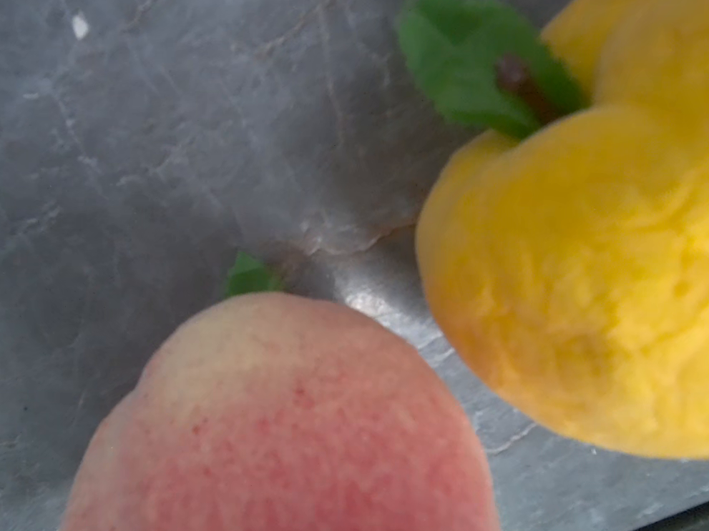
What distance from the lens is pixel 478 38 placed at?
0.309 ft

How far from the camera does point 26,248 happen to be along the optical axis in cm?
9.3

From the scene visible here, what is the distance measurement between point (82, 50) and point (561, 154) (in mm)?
86

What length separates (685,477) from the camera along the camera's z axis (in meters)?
0.177

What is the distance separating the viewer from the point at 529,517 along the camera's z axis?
0.524 ft

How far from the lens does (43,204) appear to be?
3.63 inches

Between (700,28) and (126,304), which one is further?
(126,304)

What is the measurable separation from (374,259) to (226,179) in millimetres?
40

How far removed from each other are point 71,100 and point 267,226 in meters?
0.047

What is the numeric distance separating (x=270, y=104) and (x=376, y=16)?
0.090 ft

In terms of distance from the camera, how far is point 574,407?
77 millimetres

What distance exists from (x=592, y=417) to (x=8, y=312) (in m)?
0.112

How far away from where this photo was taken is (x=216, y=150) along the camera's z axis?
0.102m

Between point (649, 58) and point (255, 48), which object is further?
point (255, 48)

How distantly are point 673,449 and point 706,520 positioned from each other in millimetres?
140

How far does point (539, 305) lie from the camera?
72 mm

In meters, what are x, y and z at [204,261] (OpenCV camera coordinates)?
(-0.035, -0.001, 0.107)

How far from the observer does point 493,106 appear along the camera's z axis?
8.9 centimetres

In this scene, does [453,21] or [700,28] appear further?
[453,21]

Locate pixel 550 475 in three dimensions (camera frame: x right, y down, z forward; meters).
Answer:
(0.059, 0.062, 0.158)

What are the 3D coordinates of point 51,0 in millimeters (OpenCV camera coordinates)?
(-57, -47, 86)
